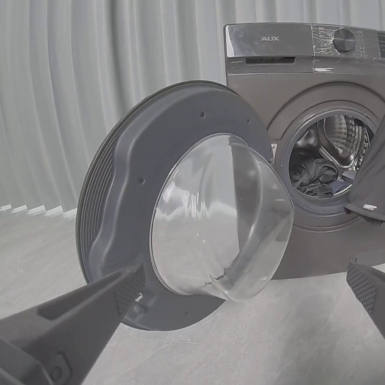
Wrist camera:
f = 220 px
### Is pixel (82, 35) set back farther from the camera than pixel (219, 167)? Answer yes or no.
yes

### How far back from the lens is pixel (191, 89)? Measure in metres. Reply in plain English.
About 0.281 m.

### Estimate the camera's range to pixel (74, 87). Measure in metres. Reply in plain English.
The camera is 1.055 m from pixel (74, 87).

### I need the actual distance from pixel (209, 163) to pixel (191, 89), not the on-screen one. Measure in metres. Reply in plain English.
Just about 0.113 m.

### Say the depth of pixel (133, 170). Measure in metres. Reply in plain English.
Depth: 0.249 m.

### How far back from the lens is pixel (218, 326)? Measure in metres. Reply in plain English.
Approximately 0.656 m.

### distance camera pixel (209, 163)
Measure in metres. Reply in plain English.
Pixel (209, 163) sits about 0.329 m away.

